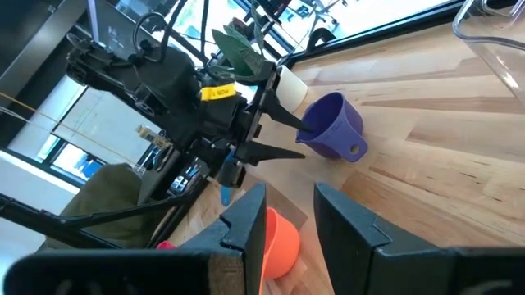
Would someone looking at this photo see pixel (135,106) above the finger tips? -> Yes.
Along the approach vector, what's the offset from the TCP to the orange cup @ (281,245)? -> 15 cm more.
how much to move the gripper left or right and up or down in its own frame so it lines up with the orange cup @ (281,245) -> The gripper should go 1 cm to the right and 15 cm down.
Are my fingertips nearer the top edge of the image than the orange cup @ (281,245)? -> Yes.
